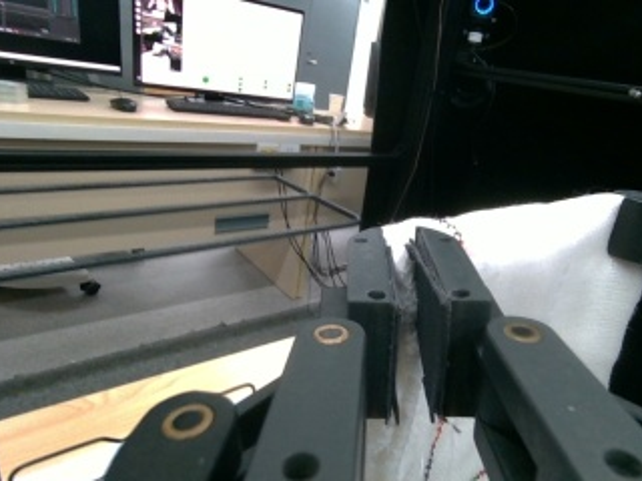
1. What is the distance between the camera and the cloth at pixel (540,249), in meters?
0.155 meters
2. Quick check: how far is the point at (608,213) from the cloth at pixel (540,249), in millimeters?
36 millimeters
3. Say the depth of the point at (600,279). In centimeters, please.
16.7 centimeters
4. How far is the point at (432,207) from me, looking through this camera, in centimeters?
159.4 centimeters
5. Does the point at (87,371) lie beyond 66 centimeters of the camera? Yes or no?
yes
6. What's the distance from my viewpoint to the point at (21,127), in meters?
1.111 meters
